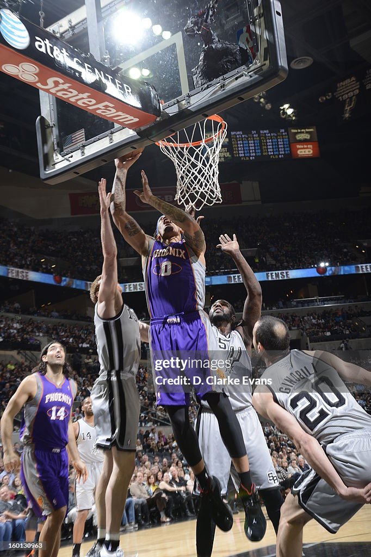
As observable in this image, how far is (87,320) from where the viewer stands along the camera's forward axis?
17.9m

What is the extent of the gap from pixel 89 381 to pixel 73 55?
363 inches

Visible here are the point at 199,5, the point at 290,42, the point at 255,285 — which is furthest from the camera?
the point at 290,42

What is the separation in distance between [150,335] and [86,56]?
2284 mm

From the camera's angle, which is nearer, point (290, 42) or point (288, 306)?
point (290, 42)

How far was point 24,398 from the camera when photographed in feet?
13.9

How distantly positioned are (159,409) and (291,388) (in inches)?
307

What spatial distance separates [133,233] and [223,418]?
1.82 m

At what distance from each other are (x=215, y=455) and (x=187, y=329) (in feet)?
4.53

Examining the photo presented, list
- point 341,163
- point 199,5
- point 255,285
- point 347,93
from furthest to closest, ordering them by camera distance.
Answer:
point 341,163 → point 347,93 → point 255,285 → point 199,5

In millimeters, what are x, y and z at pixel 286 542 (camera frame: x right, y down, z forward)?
(662, 1719, 3197)

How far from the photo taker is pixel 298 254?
20438mm

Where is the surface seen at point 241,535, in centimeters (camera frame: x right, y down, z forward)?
(74, 340, 648)

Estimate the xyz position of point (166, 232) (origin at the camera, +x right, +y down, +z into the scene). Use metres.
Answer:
(-0.18, -0.43, 4.60)

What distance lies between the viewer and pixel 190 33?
378 cm

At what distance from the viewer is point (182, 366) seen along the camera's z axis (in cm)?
409

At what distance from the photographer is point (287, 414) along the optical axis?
3.34 m

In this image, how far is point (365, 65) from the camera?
16734 millimetres

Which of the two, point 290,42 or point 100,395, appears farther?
point 290,42

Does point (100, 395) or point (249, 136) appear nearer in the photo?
point (100, 395)

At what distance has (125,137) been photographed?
3.64 m

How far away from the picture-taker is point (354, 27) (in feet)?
49.3

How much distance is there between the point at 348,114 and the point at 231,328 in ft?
53.8
